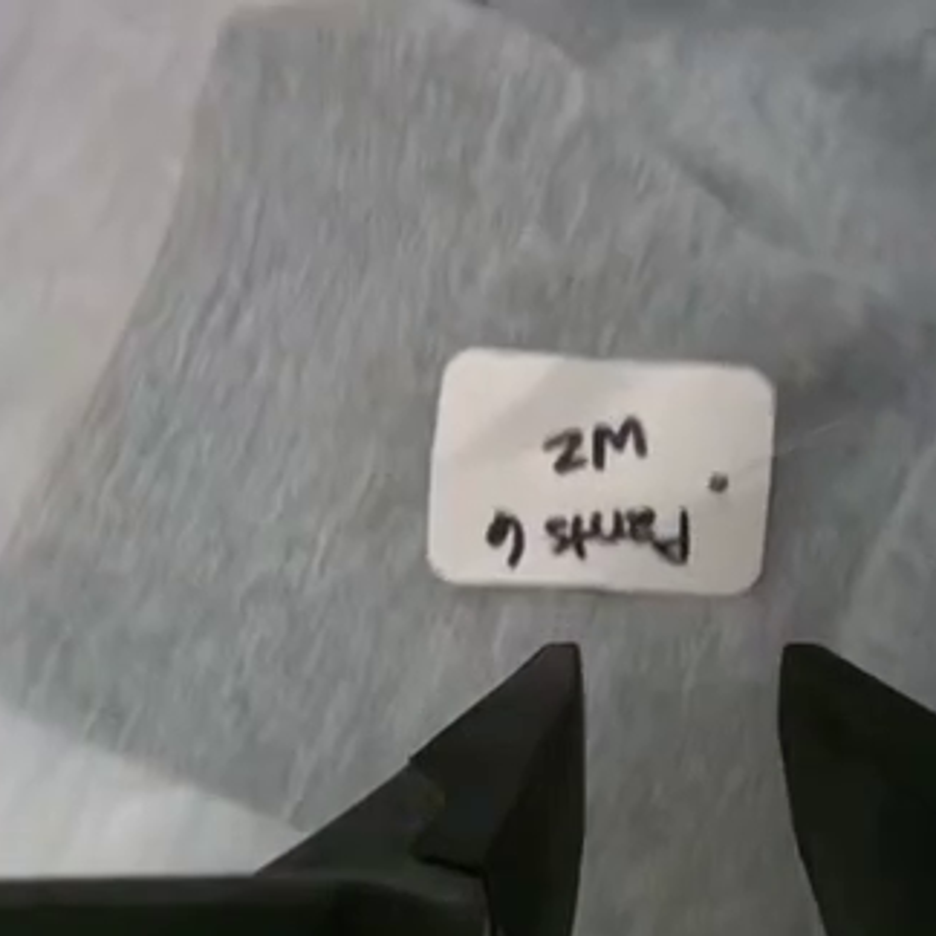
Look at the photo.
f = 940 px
Does the paper tag at (x=602, y=457) fit in 20mm of space side to side? Reply YES or NO. NO
How long is the paper tag at (x=602, y=457) please? ~57mm
Please report the distance between the lens and the paper tag at (x=602, y=457). ~157mm
